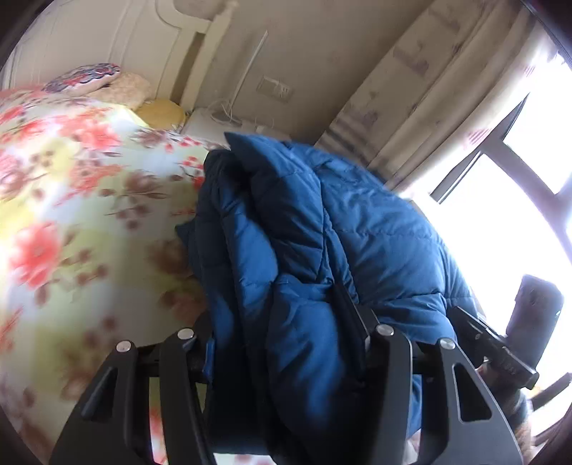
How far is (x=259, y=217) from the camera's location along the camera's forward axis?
0.129 meters

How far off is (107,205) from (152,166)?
9.9 cm

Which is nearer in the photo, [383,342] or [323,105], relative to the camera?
[383,342]

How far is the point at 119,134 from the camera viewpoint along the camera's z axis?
26.7cm

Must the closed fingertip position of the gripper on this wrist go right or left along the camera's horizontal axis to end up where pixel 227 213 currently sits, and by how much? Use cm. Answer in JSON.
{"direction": "left", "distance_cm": 3.3}

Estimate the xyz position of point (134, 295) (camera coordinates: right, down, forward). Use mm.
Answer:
(-129, 51, 152)

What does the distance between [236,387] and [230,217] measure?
0.088 m

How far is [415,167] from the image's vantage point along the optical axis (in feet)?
1.783

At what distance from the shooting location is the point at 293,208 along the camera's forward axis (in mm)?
124

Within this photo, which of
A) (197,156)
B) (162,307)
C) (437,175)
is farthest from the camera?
(437,175)

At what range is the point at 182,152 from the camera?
12.48 inches

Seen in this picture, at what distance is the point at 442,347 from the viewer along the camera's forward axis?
0.198ft

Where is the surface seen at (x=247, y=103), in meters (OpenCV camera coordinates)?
(-0.183, -0.643, 0.927)

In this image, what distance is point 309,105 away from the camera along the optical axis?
3.293ft

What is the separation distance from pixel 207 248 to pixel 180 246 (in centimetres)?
10.8

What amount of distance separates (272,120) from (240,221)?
108.1cm

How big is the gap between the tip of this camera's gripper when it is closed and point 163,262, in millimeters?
130

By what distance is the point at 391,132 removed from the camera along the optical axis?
71.1cm

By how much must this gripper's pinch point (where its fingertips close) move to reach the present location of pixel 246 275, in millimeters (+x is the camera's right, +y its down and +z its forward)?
(-18, -16, -30)

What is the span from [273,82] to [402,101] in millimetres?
597

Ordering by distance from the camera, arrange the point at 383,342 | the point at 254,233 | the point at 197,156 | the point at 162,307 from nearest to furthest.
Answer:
the point at 383,342 < the point at 254,233 < the point at 162,307 < the point at 197,156

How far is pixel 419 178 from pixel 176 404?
68.7cm

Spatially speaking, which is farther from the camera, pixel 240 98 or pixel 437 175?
pixel 240 98

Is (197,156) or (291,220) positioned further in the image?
(197,156)

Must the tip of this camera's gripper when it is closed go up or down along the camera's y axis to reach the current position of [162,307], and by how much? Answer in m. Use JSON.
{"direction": "down", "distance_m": 0.026}

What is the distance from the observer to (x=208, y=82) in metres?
0.798

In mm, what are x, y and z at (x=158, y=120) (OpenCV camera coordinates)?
(-476, -432, 649)
